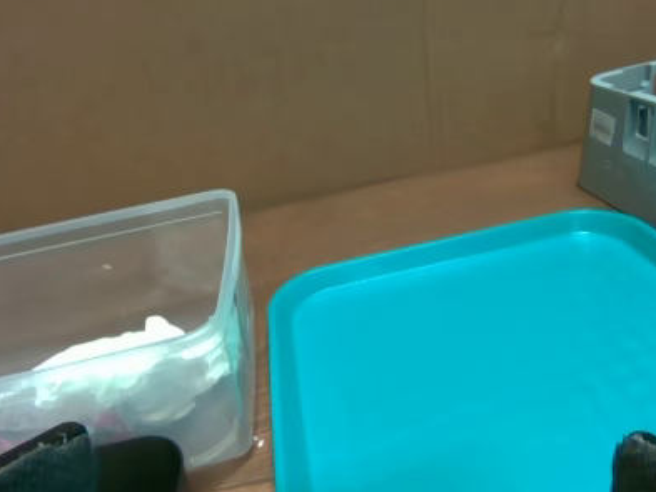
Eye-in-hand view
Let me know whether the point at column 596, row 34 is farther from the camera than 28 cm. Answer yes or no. Yes
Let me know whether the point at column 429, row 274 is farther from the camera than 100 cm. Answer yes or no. No
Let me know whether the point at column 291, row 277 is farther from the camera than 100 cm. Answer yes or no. No
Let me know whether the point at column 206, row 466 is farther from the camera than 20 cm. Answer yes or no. Yes
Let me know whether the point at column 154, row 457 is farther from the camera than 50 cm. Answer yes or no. No
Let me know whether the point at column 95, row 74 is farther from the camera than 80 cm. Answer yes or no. No
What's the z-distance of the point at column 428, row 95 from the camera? 58.0 cm
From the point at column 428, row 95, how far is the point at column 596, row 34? 19.1 cm
